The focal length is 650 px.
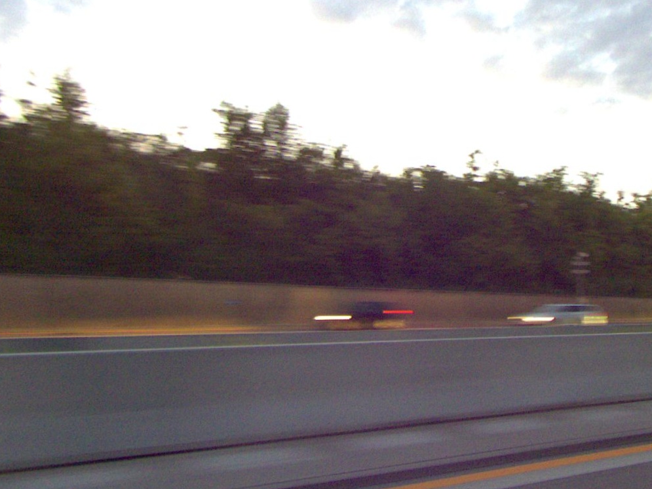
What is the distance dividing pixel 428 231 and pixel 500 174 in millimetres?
13940

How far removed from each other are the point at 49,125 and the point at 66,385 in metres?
40.4

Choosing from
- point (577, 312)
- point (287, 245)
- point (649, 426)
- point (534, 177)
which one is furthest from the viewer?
point (534, 177)

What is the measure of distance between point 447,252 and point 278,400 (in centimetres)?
4022

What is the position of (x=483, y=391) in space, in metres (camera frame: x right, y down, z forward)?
(1.72, 1.54, 6.82)

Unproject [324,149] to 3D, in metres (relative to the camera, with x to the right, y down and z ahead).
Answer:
(0.01, -6.17, 44.83)

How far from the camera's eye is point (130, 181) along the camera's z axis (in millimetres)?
37808

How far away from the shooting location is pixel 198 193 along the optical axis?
130 ft

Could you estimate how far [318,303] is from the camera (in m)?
36.6

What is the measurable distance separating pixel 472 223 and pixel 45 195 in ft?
89.1

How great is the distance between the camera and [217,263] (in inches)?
1460

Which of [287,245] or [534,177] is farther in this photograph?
[534,177]

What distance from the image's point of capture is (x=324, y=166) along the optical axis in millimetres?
45779

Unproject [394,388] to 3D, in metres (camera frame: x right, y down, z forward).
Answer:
(0.70, 1.40, 6.45)

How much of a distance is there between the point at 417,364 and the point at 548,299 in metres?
38.9

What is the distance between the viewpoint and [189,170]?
46.9 meters

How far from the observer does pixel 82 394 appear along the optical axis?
531cm

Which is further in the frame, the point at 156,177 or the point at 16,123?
the point at 156,177

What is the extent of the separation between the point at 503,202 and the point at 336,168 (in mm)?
16291

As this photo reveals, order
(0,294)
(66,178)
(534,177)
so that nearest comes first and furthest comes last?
(0,294), (66,178), (534,177)

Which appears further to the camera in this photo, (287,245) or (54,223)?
(287,245)

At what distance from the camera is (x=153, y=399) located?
5503 millimetres

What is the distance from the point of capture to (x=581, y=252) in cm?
5001
